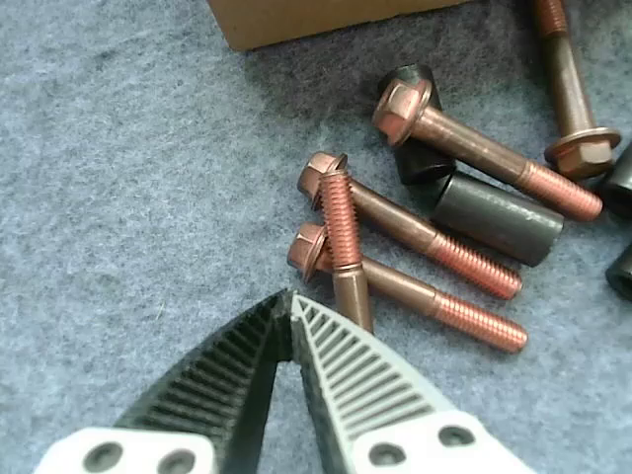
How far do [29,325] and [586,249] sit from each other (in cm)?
18.7

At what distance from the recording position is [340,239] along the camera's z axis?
0.411 ft

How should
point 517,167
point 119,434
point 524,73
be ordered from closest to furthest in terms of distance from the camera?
point 119,434 → point 517,167 → point 524,73

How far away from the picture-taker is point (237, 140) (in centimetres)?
15.9

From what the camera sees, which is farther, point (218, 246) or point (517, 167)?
point (218, 246)

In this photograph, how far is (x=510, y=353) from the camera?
136 millimetres

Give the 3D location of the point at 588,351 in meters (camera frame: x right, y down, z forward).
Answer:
(0.082, 0.034, 0.134)

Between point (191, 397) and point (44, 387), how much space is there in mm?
96

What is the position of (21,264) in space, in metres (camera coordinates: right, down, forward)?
(-0.106, 0.010, 0.160)

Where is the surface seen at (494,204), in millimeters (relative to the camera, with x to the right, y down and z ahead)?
(51, -9, 128)

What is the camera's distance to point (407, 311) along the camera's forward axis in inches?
5.58

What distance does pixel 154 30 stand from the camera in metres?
0.17

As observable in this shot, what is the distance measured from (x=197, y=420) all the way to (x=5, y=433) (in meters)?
0.11

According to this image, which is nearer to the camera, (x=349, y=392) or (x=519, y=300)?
(x=349, y=392)

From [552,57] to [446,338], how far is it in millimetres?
96

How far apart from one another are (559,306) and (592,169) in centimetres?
4.2

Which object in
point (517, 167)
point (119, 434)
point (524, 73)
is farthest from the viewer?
point (524, 73)

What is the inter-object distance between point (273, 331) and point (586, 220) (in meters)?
0.10

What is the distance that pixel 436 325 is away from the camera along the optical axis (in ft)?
0.46

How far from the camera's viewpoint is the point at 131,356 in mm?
150

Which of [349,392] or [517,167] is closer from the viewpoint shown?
[349,392]

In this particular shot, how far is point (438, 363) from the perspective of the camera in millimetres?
138

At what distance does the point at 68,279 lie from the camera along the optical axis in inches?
6.18
